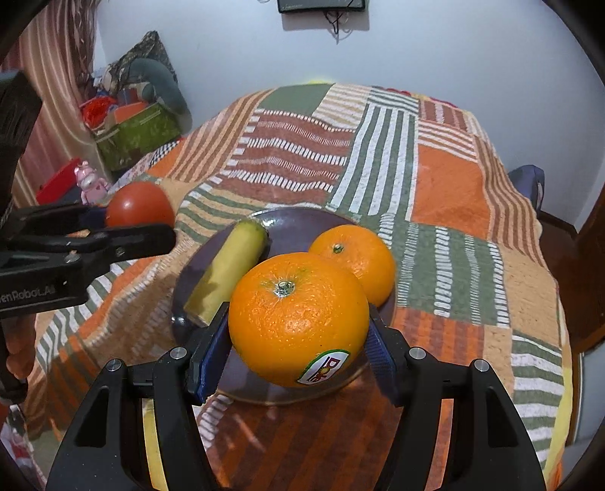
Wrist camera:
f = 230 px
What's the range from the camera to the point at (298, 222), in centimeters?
It's 23.9 cm away.

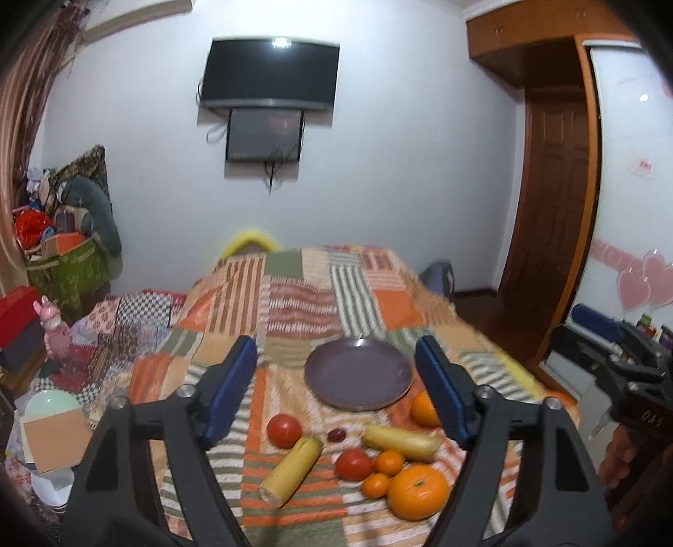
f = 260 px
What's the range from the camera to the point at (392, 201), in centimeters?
It's 159.2 cm away.

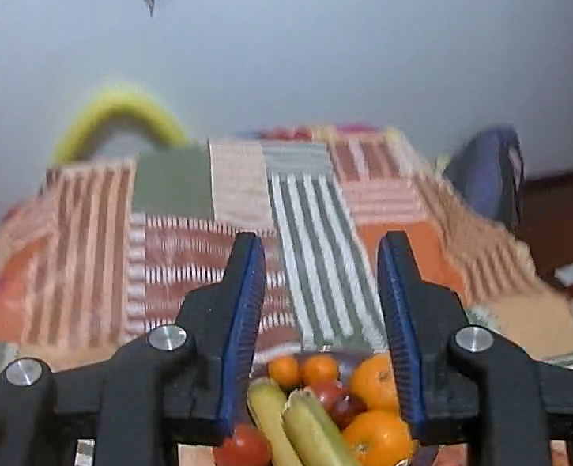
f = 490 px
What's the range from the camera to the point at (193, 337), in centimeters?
It's 8.4 cm away.

